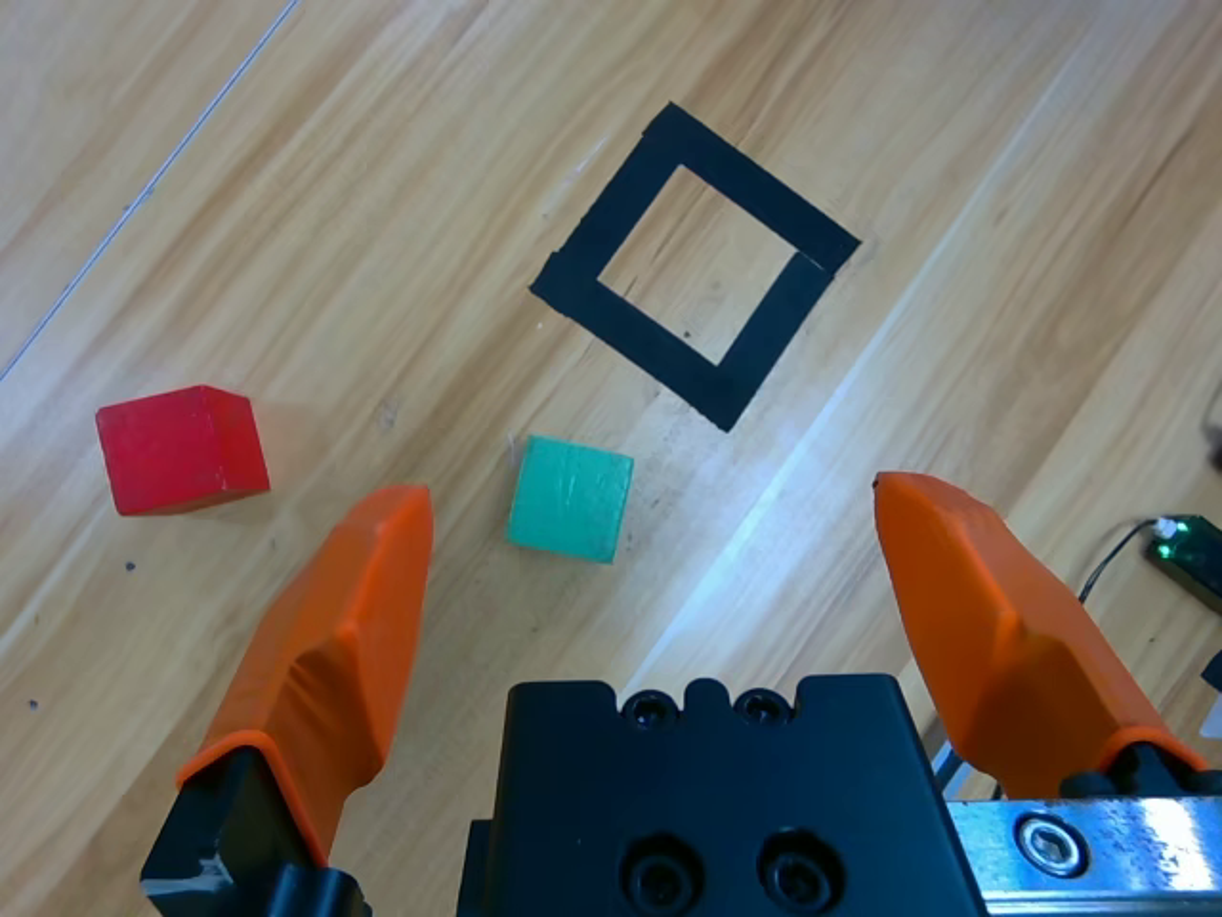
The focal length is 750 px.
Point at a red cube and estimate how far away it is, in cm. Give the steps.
Pixel: (180, 449)
Endpoints: (168, 394), (195, 507)
Apparent size = √((195 - 168)² + (507 - 394)²) = 116 px
Physical size ≈ 4.2 cm
Depth = focal length · physical size / apparent size = 750 · 4.2 / 116 = 27.2 cm
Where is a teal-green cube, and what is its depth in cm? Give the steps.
Pixel: (569, 497)
Endpoints: (559, 552), (582, 445)
Apparent size = √((582 - 559)² + (552 - 445)²) = 109 px
Physical size ≈ 3.9 cm
Depth = focal length · physical size / apparent size = 750 · 3.9 / 109 = 26.8 cm
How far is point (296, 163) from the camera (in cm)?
31.3
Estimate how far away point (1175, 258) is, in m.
0.327
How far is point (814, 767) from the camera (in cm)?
7.5
